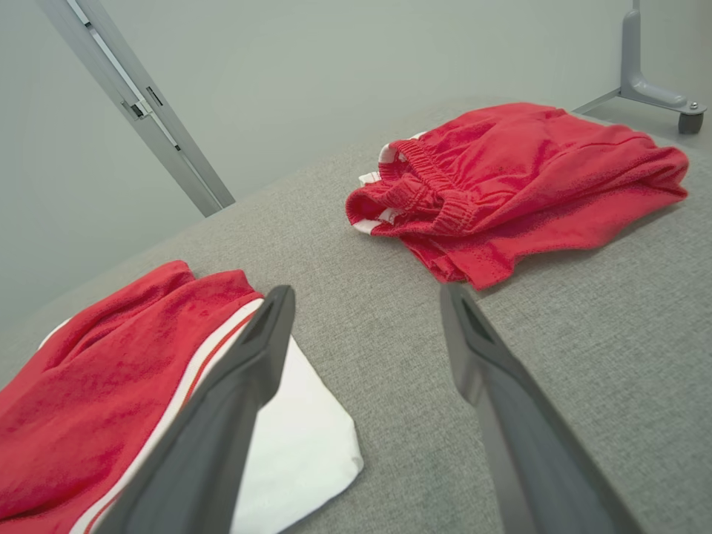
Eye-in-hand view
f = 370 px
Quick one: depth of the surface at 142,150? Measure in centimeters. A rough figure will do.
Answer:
Somewhere near 67 centimeters.
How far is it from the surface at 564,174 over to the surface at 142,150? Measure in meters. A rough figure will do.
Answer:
Around 0.71 meters, point to point.
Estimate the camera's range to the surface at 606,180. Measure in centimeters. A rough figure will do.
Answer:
About 20 centimeters.
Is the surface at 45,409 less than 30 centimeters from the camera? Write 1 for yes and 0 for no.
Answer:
1
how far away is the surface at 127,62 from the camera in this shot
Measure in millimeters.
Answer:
Roughly 599 millimeters.
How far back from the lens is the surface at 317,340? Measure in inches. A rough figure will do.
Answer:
The depth is 9 inches.
